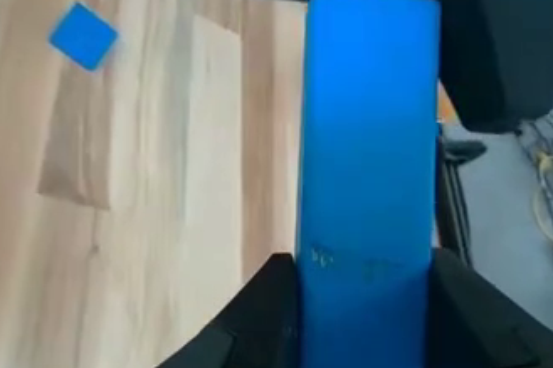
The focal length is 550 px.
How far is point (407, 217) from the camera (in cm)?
9.8
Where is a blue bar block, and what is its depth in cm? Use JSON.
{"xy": [365, 231], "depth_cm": 9.8}
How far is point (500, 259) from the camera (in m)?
2.393
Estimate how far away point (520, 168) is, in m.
2.954
